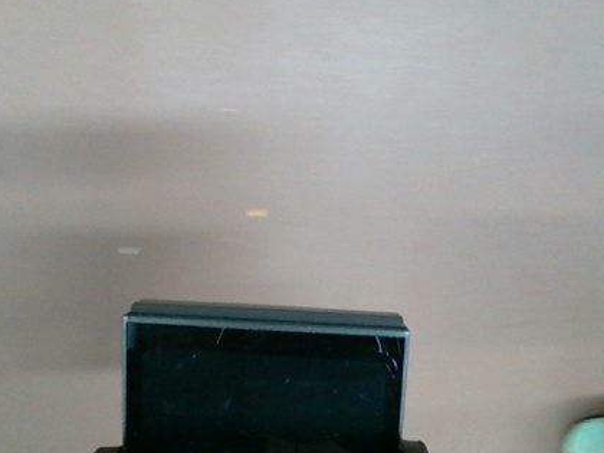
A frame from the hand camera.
Could you tell me how far apart the spot at (284, 427) and the black phone at (263, 416) really are?

0.006 m.

Estimate how far from the lens the spot at (284, 427) is.

0.140 m.

Tell me how far into the scene the black phone at (263, 416) sits, measured from the camera.

0.140 m.

Estimate how far from the lens the spot at (417, 319) is.

0.370 m.

How far back from the lens is the spot at (567, 23)?

0.339 m.

How long would a straight line from the spot at (417, 319) to the spot at (567, 23) be?

0.203 m.

